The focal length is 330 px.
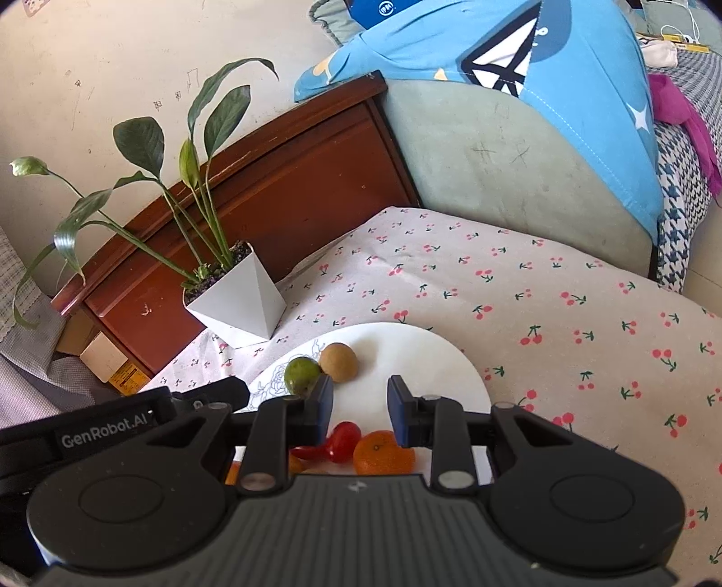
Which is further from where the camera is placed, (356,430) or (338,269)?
(338,269)

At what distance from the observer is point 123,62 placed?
1.492ft

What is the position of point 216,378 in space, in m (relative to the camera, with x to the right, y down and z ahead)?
(-0.146, 0.079, 0.325)

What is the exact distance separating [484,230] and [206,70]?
2.236 ft

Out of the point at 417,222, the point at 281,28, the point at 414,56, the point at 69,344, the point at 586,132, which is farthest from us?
the point at 281,28

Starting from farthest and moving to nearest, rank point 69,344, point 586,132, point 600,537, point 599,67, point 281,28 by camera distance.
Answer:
point 281,28
point 69,344
point 586,132
point 599,67
point 600,537

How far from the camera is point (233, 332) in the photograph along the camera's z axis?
0.323 metres

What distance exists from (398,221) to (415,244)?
70 millimetres

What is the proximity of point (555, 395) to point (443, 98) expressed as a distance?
0.289 meters

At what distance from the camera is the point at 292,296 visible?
0.383 m

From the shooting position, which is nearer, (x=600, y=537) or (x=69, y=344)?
(x=600, y=537)

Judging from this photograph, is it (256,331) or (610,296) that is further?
(256,331)

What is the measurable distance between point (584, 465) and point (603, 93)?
23.4 centimetres

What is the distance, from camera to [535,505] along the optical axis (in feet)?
0.148

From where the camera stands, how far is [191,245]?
1.033ft

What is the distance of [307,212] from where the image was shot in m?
0.398

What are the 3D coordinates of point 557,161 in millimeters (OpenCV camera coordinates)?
(164, -116, 221)

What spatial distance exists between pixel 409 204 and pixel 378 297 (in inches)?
8.21

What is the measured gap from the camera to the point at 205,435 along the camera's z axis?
70 millimetres

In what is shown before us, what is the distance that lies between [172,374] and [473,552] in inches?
16.44

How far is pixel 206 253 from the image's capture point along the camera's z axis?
1.186 feet

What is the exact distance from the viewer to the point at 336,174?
0.392m

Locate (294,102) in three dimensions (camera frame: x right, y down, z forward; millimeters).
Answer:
(-140, -460, 665)
